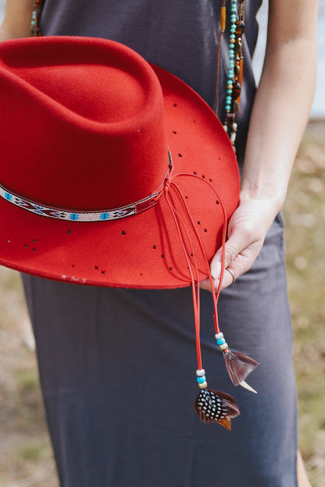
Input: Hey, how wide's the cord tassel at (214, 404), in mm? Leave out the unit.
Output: 41
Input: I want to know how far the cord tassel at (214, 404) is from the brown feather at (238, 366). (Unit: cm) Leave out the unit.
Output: 5.1
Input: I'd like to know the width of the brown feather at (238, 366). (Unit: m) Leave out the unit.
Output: 0.031
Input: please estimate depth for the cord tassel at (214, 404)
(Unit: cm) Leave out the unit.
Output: 83.0
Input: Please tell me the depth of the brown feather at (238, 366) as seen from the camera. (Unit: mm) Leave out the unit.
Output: 840
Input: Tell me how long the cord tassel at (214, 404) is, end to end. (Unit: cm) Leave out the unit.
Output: 7.4
